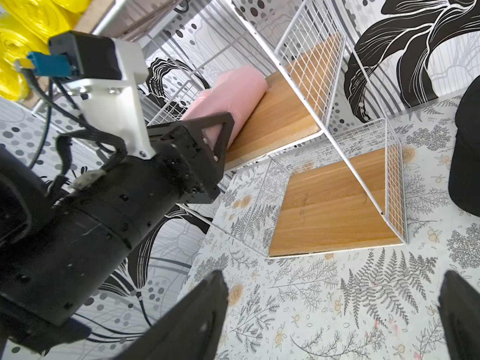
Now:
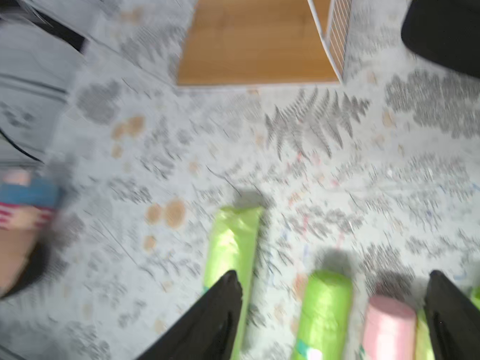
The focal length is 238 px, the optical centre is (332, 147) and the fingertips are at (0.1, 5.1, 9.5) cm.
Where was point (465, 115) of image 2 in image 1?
out of view
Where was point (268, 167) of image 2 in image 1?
[347, 337]
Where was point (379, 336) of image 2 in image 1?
out of view
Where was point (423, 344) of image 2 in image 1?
out of view
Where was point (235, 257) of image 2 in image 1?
out of view
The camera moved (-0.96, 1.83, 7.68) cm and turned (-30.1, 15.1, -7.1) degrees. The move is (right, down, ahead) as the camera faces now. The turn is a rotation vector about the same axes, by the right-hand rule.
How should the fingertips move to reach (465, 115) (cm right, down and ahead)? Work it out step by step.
In image 1: out of view, so can't triangulate
Estimated depth ≈ 28.3 cm
Right of the camera ≈ 15.8 cm
Down from the camera ≈ -3.6 cm
From the fingertips = (right, down, depth) − fingertips = (15.8, -3.6, 28.3) − (0.1, 5.1, 9.5) = (15.7, -8.7, 18.8) cm
Between the fingers? no
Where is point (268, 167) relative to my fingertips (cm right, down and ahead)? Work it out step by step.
In image 1: (347, 337)
Lens distortion: small, but non-square pixels can throw off triangulation
Estimated depth ≈ 33.4 cm
Right of the camera ≈ -9.0 cm
Down from the camera ≈ 2.6 cm
From the fingertips = (right, down, depth) − fingertips = (-9.0, 2.6, 33.4) − (0.1, 5.1, 9.5) = (-9.1, -2.5, 23.9) cm
Between the fingers? no
